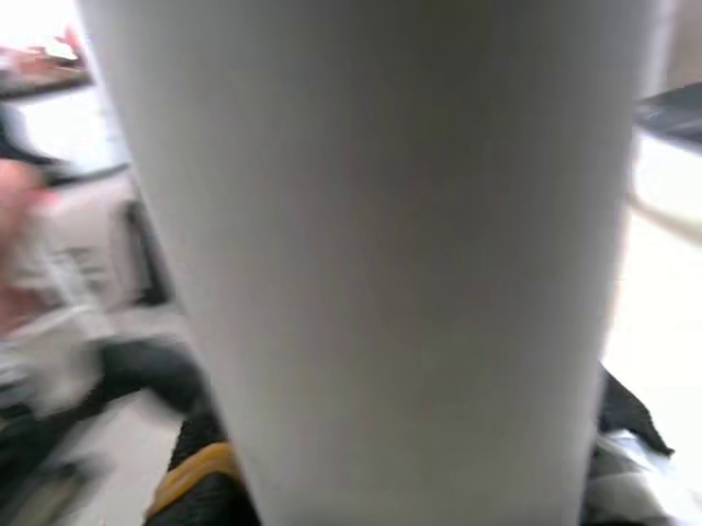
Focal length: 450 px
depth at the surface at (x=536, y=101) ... 4.1 centimetres.
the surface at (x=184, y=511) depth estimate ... 6.3 centimetres.
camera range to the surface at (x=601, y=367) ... 6.3 centimetres.
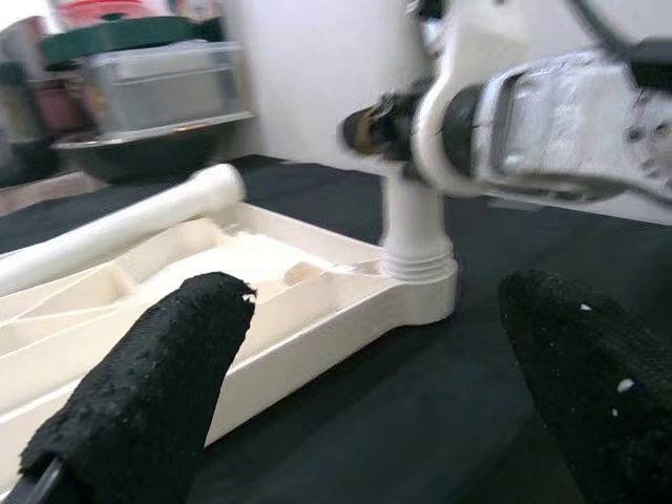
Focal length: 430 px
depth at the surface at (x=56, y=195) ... 99.9 centimetres.
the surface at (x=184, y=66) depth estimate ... 79.3 centimetres.
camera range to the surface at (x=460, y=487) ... 18.5 centimetres.
